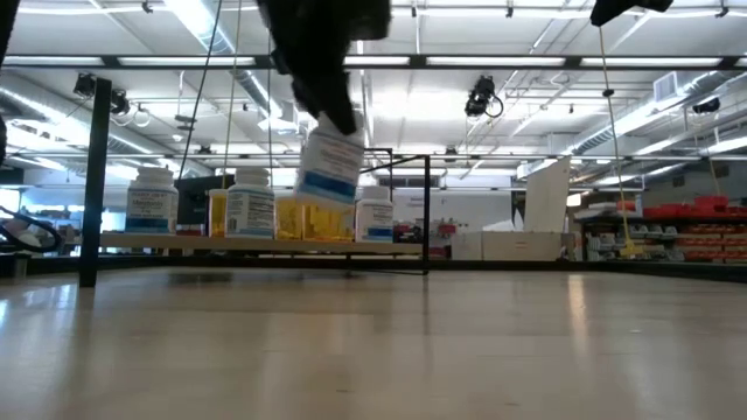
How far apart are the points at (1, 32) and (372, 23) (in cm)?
38.0
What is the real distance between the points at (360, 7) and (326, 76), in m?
0.07
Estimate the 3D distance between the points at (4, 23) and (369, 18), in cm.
37.7
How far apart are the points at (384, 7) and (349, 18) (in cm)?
3.3
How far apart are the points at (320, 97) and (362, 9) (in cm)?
9.1
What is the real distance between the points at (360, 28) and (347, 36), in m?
0.07
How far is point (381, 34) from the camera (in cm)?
36.6
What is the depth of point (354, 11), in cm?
32.6
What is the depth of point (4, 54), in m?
0.39
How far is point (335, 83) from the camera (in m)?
0.30
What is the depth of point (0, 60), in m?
0.39
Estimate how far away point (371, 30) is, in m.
0.36
